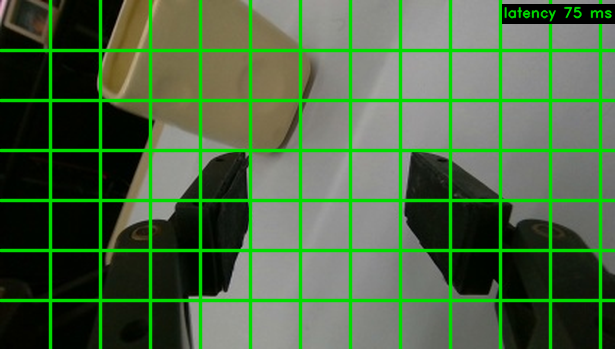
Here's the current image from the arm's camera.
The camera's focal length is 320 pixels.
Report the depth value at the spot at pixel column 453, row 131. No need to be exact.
That's 155 millimeters.
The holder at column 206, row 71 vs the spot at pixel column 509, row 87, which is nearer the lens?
Closer: the spot at pixel column 509, row 87
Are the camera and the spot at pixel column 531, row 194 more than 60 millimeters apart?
yes
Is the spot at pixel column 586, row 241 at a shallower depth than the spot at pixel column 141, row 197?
yes
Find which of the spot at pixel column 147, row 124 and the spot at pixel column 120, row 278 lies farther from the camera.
My answer is the spot at pixel column 147, row 124.
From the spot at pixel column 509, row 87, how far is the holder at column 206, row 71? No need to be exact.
Close to 151 millimeters.
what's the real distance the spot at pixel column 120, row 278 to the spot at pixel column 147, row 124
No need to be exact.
Roughly 1763 millimeters.
